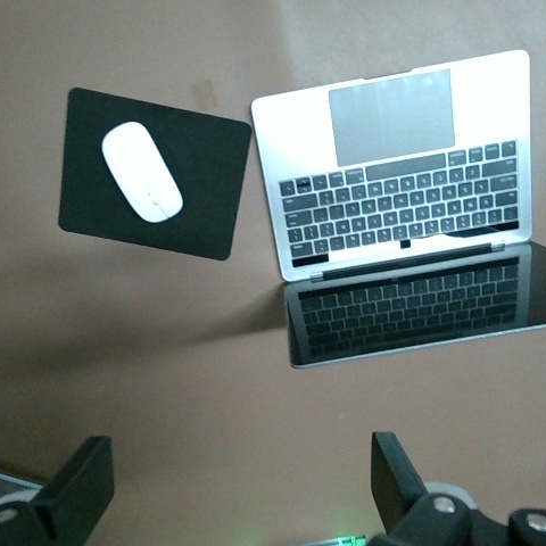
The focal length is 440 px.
1. State the gripper-frame displacement from the fingertips to the silver-grey laptop seen at (393, 102).
14.1 cm right, 22.4 cm up, 33.3 cm forward
